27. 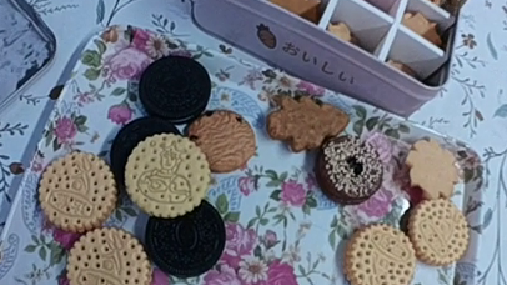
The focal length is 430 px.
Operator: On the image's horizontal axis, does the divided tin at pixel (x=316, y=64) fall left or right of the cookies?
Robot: right
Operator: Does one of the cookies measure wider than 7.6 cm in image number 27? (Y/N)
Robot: N
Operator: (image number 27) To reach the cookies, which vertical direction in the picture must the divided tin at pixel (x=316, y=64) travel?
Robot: down
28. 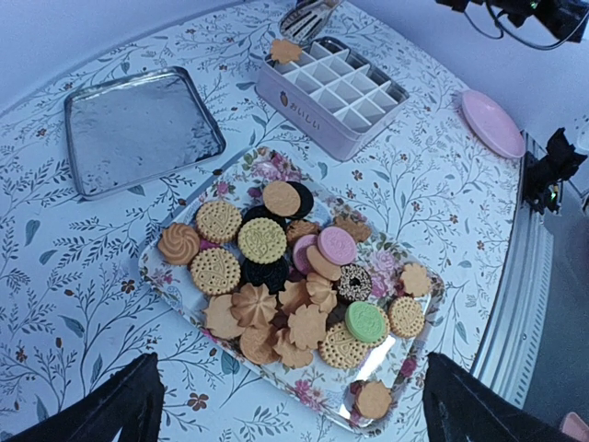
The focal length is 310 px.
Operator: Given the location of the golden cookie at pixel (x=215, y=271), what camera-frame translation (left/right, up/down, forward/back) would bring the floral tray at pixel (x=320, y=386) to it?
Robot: 9.9 cm to the left, 11.2 cm up, 1.5 cm forward
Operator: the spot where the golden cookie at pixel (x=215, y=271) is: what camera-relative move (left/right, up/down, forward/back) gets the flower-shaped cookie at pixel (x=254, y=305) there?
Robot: 3.9 cm to the left, 2.7 cm up, 2.0 cm forward
